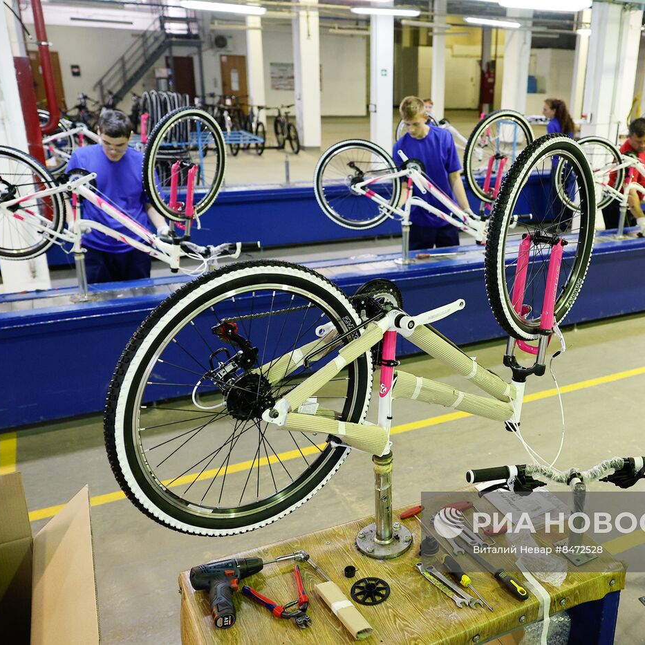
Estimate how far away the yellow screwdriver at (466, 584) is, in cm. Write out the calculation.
Opposite edges: (445, 555), (490, 611)
Actual size across the view: about 20.0 cm
Size in the image = sqrt((490 - 445)^2 + (611 - 555)^2) = 72 px
Focal length: about 670 px
Distance from the camera = focal length * actual size / size in the image = 670 * 20.0 / 72 = 186.1 cm
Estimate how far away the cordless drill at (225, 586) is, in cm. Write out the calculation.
Opposite edges: (190, 569), (262, 569)
Actual size across the view: about 18.6 cm
Size in the image = 262 - 190 = 72 px
Distance from the camera = focal length * actual size / size in the image = 670 * 18.6 / 72 = 173.1 cm
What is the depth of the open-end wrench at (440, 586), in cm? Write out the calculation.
Opposite edges: (418, 563), (466, 604)
Actual size across the view: about 17.1 cm
Size in the image = sqrt((466 - 418)^2 + (604 - 563)^2) = 63 px
Distance from the camera = focal length * actual size / size in the image = 670 * 17.1 / 63 = 181.9 cm
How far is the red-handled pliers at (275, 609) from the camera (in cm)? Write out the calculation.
Opposite edges: (240, 592), (300, 569)
Actual size across the view: about 16.1 cm
Size in the image = sqrt((300 - 240)^2 + (592 - 569)^2) = 64 px
Distance from the camera = focal length * actual size / size in the image = 670 * 16.1 / 64 = 168.5 cm
